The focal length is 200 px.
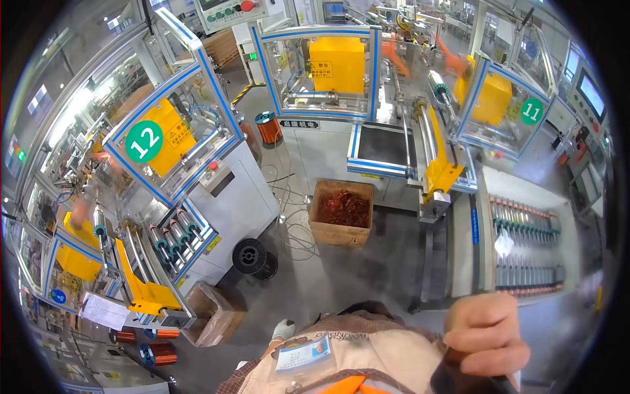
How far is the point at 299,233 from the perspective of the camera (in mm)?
1558

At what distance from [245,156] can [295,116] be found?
1.039ft

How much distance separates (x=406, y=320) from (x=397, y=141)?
1.19 m

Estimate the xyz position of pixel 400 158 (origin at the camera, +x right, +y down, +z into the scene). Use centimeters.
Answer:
(35.7, -17.7, 75.0)

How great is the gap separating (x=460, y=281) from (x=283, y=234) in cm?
125.4

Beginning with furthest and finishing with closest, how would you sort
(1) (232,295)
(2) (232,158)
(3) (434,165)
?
(1) (232,295), (2) (232,158), (3) (434,165)

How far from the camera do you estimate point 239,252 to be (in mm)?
1209

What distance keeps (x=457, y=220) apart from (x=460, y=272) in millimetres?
294

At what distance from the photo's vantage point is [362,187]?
1.27m

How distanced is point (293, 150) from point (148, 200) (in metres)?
0.95

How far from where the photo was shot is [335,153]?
3.522 feet

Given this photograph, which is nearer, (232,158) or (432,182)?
(432,182)

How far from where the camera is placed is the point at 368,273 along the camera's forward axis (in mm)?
1318

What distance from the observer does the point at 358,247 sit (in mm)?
1413

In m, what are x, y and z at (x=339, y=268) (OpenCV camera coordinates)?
(0.186, 0.457, 1.333)

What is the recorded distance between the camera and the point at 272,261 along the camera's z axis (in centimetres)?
144.4

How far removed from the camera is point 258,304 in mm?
1219

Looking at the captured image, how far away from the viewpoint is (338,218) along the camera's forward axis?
1.28 m

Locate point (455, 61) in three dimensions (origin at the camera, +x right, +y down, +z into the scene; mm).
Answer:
(688, -678, 606)

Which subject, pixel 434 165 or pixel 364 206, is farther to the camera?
pixel 364 206

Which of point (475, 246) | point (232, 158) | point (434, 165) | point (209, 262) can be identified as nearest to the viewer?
point (434, 165)

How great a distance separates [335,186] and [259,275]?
826 millimetres

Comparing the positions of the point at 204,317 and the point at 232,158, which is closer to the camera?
the point at 232,158
